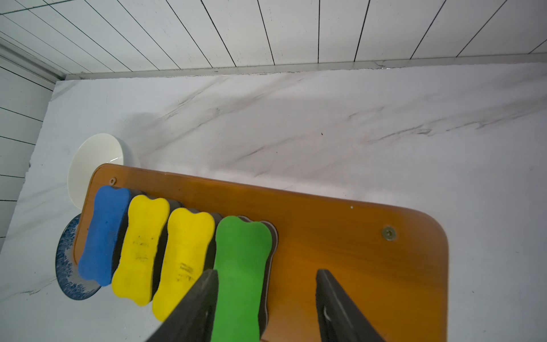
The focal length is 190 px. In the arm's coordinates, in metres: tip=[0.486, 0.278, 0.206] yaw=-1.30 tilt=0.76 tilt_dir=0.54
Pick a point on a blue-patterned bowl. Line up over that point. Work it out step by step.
Blue-patterned bowl: pixel (78, 289)
Spot straight below the gripper: (281, 265)
Error right in the image ≈ -0.339 m
Error up in the image ≈ -0.068 m
Image right, in the arm's axes = (cos(yaw), sin(yaw)) = (cos(-1.30), sin(-1.30)) = (0.267, -0.964)
Image up, in the arm's axes = (-sin(yaw), cos(yaw)) = (0.964, 0.267)
Move = error right · image right + error up · image up = -0.339 · (0.267, -0.964) + (-0.068) · (0.964, 0.267) = (-0.156, 0.309) m
New position = tip + move = (0.486, 0.278) + (-0.156, 0.309) = (0.330, 0.587) m
Length of the move = √((-0.156)² + 0.309²) = 0.346 m
Lined up already (within 0.02 m)? 0.346 ≥ 0.02, so no
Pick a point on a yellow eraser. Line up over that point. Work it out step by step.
Yellow eraser: pixel (149, 211)
Spot straight below the gripper: (281, 265)
Error right in the image ≈ -0.100 m
Error up in the image ≈ 0.034 m
Image right, in the arm's axes = (cos(yaw), sin(yaw)) = (cos(-1.30), sin(-1.30)) = (0.267, -0.964)
Image up, in the arm's axes = (-sin(yaw), cos(yaw)) = (0.964, 0.267)
Move = error right · image right + error up · image up = -0.100 · (0.267, -0.964) + 0.034 · (0.964, 0.267) = (0.006, 0.105) m
New position = tip + move = (0.486, 0.278) + (0.006, 0.105) = (0.492, 0.383) m
Length of the move = √(0.006² + 0.105²) = 0.105 m
Lined up already (within 0.02 m)? 0.105 ≥ 0.02, so no
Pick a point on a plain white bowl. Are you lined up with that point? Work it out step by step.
Plain white bowl: pixel (99, 150)
Spot straight below the gripper: (281, 265)
Error right in the image ≈ -0.328 m
Error up in the image ≈ 0.138 m
Image right, in the arm's axes = (cos(yaw), sin(yaw)) = (cos(-1.30), sin(-1.30)) = (0.267, -0.964)
Image up, in the arm's axes = (-sin(yaw), cos(yaw)) = (0.964, 0.267)
Move = error right · image right + error up · image up = -0.328 · (0.267, -0.964) + 0.138 · (0.964, 0.267) = (0.045, 0.353) m
New position = tip + move = (0.486, 0.278) + (0.045, 0.353) = (0.531, 0.631) m
Length of the move = √(0.045² + 0.353²) = 0.356 m
Lined up (within 0.02 m)? 0.356 ≥ 0.02, so no
